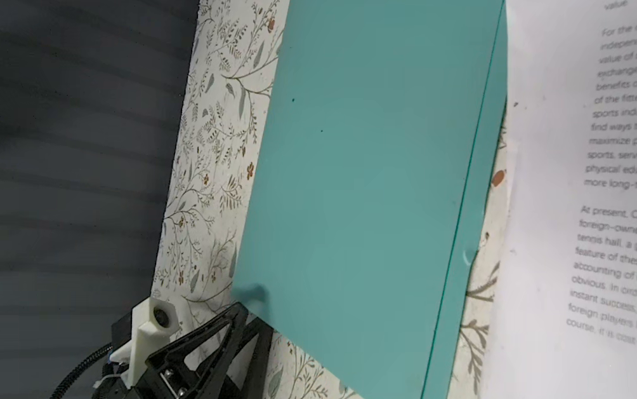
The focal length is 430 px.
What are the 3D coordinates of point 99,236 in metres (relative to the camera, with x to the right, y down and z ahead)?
(-0.324, 0.051, 0.708)

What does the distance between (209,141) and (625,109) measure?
0.500m

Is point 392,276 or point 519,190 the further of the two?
point 392,276

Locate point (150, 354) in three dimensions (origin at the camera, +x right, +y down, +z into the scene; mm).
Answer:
(-139, 123, 391)

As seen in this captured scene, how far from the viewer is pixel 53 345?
687mm

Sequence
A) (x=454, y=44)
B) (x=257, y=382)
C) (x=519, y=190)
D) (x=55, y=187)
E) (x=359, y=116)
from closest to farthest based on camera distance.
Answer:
(x=519, y=190)
(x=454, y=44)
(x=359, y=116)
(x=257, y=382)
(x=55, y=187)

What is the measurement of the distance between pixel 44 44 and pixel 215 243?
392 mm

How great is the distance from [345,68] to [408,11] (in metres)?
0.072

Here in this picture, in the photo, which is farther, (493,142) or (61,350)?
(61,350)

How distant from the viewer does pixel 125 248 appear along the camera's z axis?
0.728 meters

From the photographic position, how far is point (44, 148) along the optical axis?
0.668 m

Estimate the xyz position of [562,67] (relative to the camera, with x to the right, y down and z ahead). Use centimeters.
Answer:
(11.3, -5.7, 18.2)

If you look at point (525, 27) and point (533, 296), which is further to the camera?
point (525, 27)

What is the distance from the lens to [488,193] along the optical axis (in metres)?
0.209

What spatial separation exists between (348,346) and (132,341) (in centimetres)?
20.4

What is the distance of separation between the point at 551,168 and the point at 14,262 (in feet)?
2.324

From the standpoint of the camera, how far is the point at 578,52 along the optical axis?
0.176m

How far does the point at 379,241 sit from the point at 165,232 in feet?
1.580

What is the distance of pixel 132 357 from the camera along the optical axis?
1.248 feet

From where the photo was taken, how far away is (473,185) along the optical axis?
0.716 ft

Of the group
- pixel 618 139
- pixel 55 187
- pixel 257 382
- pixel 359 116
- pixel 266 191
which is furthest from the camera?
pixel 55 187

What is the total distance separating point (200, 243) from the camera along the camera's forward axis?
552 mm

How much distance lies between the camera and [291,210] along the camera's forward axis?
376 mm
